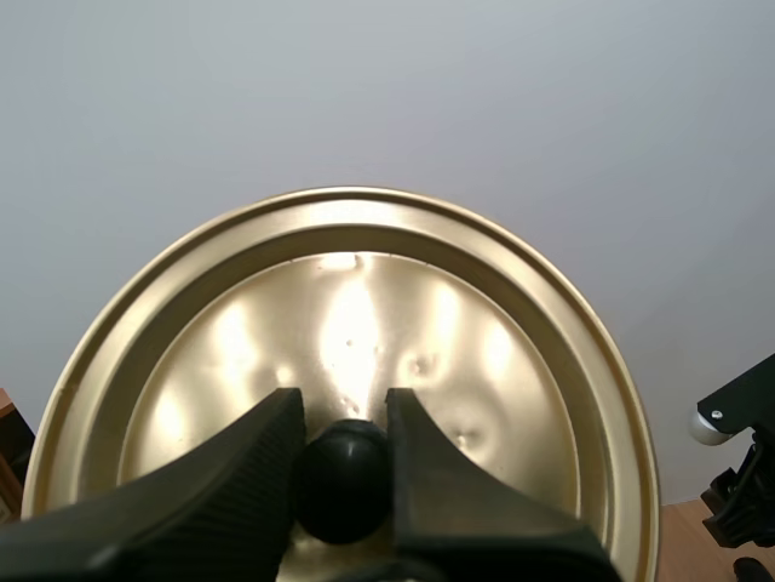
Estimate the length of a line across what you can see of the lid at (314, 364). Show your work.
Real span ≈ 16.3 cm
Endpoints: (83, 339), (638, 399)
Span in the image = √((638 - 83)² + (399 - 339)²) = 558 px
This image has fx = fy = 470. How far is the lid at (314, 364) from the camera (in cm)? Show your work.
Distance from the camera = focal length · real span / span in the image = 470 · 16.3 / 558 = 13.7 cm
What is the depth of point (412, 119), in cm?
42.5
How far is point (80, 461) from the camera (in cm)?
13.0
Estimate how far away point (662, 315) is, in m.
0.495
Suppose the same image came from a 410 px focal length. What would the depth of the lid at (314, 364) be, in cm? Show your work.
Distance from the camera = focal length · real span / span in the image = 410 · 16.3 / 558 = 12.0 cm
